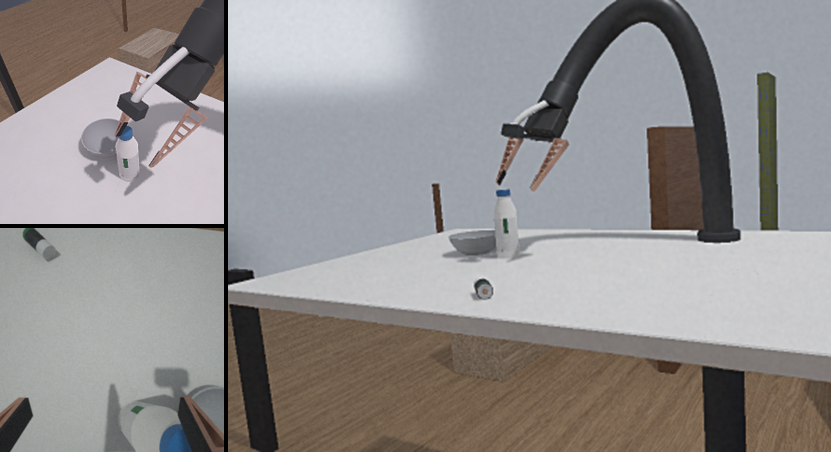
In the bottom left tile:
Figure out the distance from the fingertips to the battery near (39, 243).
About 28.9 cm
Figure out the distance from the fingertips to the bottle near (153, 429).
About 5.5 cm
